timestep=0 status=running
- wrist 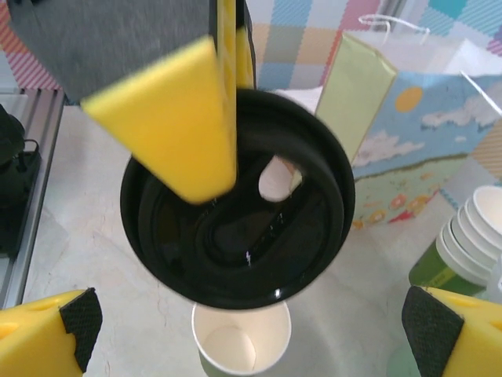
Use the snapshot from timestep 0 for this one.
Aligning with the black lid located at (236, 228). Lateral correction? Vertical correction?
0.5 cm left, 1.5 cm up.
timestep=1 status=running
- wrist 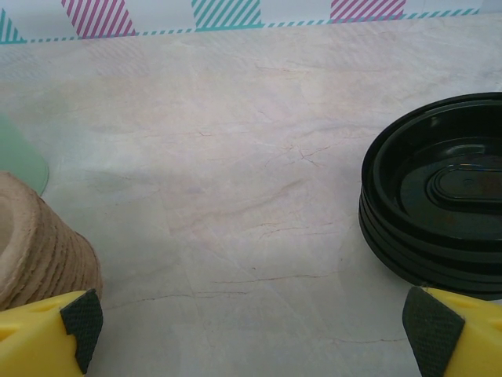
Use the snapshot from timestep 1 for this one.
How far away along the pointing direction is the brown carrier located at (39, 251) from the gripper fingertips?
Approximately 1.0 cm.
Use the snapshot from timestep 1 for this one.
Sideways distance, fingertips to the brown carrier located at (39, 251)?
6.8 cm left.
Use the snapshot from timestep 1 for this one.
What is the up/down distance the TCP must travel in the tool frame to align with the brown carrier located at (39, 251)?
1.2 cm up.
